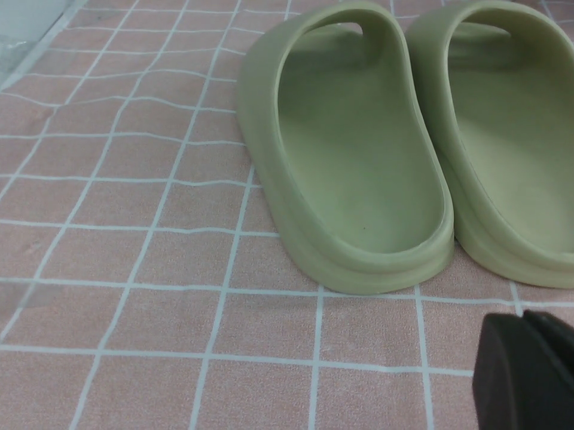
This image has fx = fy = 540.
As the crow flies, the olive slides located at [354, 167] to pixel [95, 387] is 176mm.
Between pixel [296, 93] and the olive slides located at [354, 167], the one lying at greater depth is pixel [296, 93].
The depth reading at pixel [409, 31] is 358mm.
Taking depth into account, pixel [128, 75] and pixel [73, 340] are 240mm apart.
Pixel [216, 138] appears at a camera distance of 364mm.
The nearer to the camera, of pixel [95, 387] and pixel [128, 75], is pixel [95, 387].
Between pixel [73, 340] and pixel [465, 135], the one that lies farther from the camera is pixel [465, 135].
